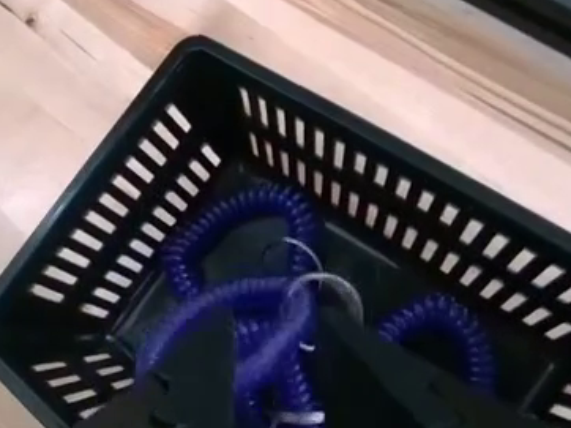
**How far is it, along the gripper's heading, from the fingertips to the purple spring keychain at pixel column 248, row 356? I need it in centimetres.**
2.8

